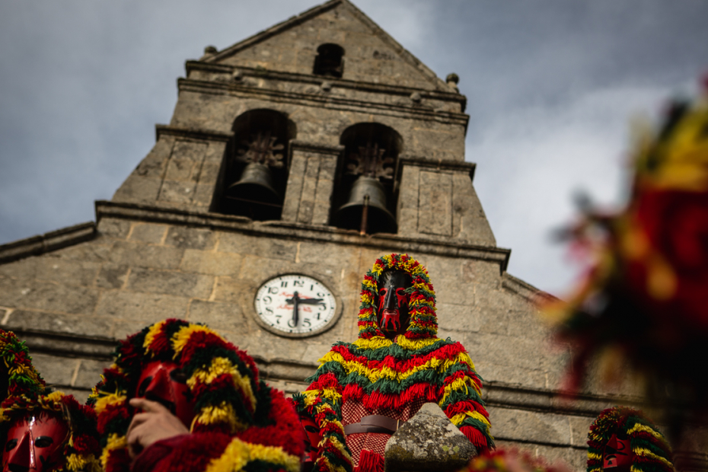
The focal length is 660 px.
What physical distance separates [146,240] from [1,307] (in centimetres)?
179

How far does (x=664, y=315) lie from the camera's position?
1.24 metres

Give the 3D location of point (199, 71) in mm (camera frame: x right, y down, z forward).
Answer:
(-2530, -2705, 10839)

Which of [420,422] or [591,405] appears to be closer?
[420,422]

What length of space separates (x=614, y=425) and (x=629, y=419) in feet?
0.35

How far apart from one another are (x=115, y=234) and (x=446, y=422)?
20.0ft

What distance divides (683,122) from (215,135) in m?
8.98

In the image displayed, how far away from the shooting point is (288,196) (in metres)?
9.28

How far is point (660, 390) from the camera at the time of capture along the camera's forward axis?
1326 millimetres

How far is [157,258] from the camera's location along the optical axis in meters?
8.08

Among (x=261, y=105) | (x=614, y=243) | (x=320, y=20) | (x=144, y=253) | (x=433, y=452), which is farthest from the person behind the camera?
(x=320, y=20)

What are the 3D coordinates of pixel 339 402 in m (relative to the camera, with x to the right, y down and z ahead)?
(-0.10, 1.12, 4.47)

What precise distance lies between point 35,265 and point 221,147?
309 centimetres

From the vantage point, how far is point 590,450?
455 cm

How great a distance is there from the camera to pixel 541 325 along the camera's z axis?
784cm

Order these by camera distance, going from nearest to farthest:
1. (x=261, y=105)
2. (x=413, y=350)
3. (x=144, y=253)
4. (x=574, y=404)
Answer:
(x=413, y=350) → (x=574, y=404) → (x=144, y=253) → (x=261, y=105)

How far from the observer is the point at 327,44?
12.1 meters

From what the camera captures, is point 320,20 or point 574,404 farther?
point 320,20

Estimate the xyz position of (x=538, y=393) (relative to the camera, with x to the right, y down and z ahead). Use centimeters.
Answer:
(194, 166, 699)

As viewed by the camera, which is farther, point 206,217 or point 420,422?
point 206,217

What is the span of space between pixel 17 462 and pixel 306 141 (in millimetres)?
7057

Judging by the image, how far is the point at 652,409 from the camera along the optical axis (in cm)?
135

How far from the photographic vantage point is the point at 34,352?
22.7ft
